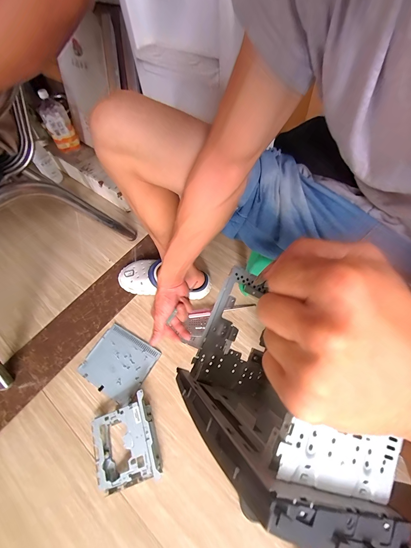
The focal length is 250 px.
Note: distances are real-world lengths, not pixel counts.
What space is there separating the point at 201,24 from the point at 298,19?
0.273 m

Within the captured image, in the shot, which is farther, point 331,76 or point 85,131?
point 85,131

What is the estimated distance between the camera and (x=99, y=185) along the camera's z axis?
0.891 m

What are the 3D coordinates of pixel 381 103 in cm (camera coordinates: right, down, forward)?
(13.8, -13.4, 19.3)

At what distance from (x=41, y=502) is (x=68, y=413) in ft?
0.529

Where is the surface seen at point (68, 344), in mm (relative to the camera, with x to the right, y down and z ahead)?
(-379, 195, 680)

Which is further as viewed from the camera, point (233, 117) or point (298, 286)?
point (233, 117)

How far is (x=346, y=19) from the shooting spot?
16.9 cm

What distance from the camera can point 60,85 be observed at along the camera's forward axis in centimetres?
92.4

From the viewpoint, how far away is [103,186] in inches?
34.52

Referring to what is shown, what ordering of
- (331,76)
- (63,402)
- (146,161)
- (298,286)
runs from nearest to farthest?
(298,286) → (331,76) → (146,161) → (63,402)

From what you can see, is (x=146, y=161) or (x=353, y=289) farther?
(x=146, y=161)

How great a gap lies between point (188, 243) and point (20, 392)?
60.5 centimetres

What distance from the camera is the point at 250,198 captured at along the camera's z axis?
414 millimetres

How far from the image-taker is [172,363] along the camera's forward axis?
0.658 metres

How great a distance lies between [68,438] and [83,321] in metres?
0.284

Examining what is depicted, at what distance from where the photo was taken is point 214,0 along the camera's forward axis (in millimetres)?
363

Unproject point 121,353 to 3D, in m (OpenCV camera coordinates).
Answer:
(-0.228, 0.214, 0.661)

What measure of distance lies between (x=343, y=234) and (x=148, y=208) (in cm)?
34.6

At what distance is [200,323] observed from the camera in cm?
67.9

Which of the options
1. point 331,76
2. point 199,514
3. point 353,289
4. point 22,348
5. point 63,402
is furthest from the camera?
point 22,348

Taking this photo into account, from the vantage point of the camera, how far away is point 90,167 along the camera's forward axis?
35.54 inches

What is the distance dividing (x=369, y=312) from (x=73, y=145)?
113.5cm
